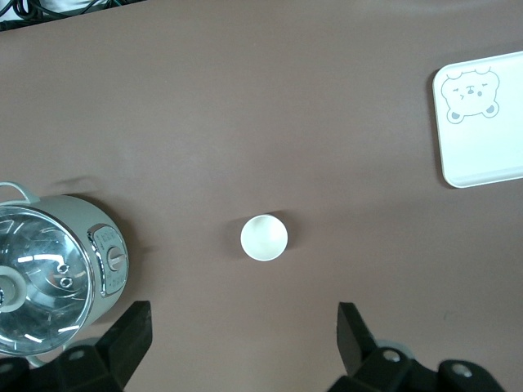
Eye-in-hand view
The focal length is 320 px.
The TCP must translate sideways to align with the white cup, by 1.0 centimetres right.
In the gripper's forward direction, the gap from the tips to the white cup measures 42.4 centimetres.
